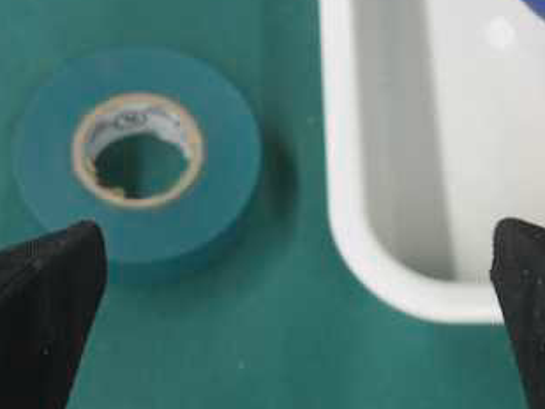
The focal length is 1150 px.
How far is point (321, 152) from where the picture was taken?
353 millimetres

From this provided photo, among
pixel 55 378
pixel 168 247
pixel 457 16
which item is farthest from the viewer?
pixel 457 16

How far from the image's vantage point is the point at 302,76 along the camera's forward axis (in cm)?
36.5

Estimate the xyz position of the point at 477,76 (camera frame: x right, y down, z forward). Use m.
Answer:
(0.066, -0.041, 0.369)

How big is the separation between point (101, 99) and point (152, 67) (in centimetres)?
1.8

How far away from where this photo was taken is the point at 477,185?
35.1 cm

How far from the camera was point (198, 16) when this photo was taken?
0.373m

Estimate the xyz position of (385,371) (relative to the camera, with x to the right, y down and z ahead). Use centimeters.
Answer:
(3.2, 4.7, 32.3)

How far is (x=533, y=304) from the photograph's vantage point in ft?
0.433

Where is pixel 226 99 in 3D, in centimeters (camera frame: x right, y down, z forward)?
(-1.4, -3.1, 34.0)

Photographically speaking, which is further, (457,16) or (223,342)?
(457,16)

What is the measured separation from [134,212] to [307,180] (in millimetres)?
57

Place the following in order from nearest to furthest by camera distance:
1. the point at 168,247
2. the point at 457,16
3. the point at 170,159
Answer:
the point at 168,247 < the point at 170,159 < the point at 457,16

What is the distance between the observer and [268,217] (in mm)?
342

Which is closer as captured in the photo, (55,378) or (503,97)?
(55,378)

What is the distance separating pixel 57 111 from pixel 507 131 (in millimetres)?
139

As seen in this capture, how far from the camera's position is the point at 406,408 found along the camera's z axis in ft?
1.045

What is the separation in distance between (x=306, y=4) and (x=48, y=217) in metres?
0.118

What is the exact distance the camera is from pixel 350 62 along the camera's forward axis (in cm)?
31.7

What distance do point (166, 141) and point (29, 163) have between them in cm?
4.5

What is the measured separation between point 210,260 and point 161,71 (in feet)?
0.192

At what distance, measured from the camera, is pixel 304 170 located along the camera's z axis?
0.350 m

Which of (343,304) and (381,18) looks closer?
(343,304)
